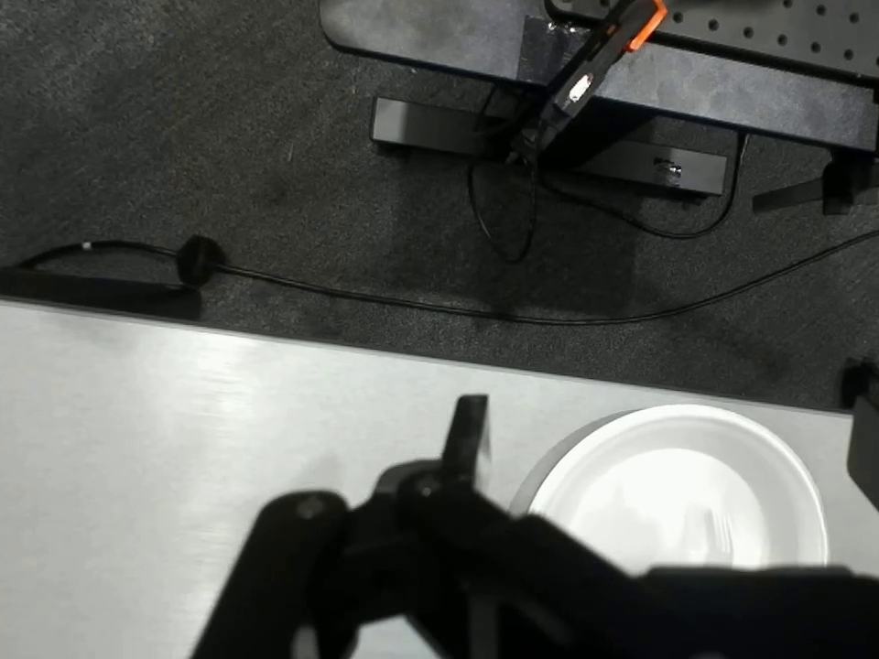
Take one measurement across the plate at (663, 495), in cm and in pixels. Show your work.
True size ≈ 21.6 cm
Edges: (519, 493), (813, 481)
Size in pixels = √((813 - 519)² + (493 - 481)²) = 294 px
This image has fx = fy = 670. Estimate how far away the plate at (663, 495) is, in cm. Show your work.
Depth = focal length · true size / size in pixels = 670 · 21.6 / 294 = 49.2 cm
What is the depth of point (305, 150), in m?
1.167
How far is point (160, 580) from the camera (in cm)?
43.0
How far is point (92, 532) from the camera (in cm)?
42.1
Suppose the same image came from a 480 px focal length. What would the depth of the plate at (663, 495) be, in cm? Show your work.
Depth = focal length · true size / size in pixels = 480 · 21.6 / 294 = 35.3 cm
